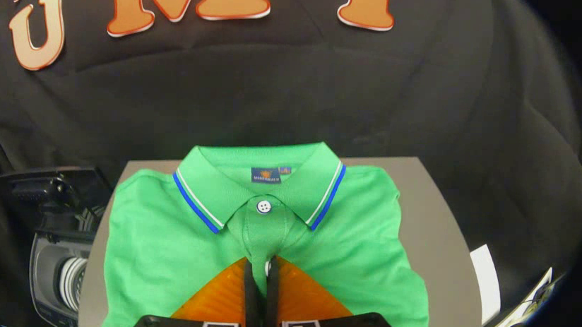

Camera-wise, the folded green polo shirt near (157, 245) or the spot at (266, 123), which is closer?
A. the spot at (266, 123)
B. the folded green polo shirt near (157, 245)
B
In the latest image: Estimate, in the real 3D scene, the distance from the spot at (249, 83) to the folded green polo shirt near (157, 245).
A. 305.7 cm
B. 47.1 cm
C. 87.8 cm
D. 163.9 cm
B
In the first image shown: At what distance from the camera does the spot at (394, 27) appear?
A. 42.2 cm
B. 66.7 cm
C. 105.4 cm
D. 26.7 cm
A
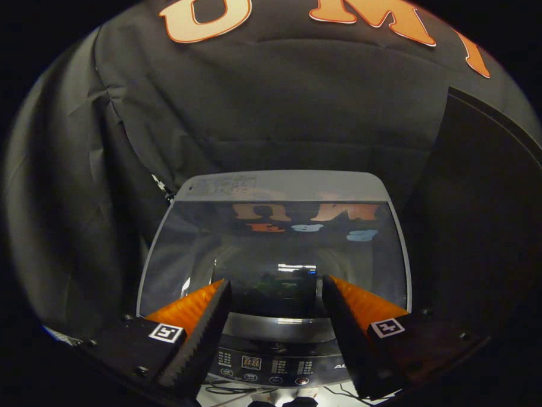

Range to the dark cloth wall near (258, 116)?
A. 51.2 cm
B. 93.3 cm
A
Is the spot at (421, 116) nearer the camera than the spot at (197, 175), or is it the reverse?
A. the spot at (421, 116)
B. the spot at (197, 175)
A
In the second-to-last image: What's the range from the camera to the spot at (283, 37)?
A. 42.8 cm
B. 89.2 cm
A
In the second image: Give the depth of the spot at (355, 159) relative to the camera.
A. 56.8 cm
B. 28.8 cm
A
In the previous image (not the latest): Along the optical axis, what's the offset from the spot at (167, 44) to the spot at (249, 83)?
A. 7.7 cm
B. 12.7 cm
B
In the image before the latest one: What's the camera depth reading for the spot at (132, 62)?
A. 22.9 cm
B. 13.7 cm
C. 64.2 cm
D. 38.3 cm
D
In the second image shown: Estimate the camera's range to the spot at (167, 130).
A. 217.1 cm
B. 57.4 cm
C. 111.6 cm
B
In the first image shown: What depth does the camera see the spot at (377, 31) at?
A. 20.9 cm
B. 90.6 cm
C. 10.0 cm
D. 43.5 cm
D
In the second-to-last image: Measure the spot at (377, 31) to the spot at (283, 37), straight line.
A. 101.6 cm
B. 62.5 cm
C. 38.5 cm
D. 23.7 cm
D
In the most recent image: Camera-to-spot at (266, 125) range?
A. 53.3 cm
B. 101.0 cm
A
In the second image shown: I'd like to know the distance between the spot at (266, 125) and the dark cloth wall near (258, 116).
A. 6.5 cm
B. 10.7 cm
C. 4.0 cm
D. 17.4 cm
C
